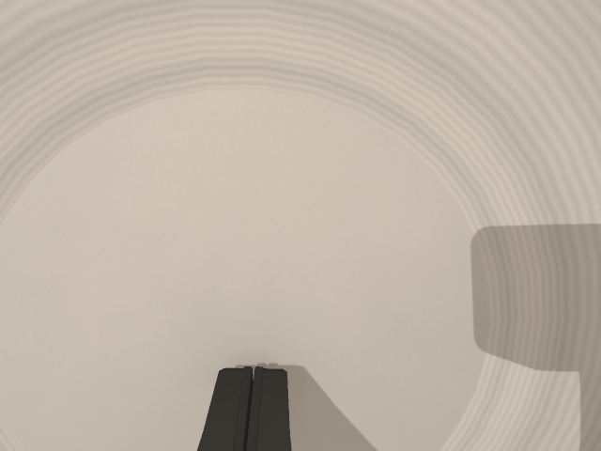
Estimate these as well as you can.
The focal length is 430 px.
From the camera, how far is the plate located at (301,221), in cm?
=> approx. 10.3cm
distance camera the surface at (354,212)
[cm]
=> approx. 10.4cm
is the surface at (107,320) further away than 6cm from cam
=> yes
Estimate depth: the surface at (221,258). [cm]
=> approx. 10.4cm
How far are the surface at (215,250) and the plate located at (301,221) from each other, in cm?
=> approx. 2.2cm
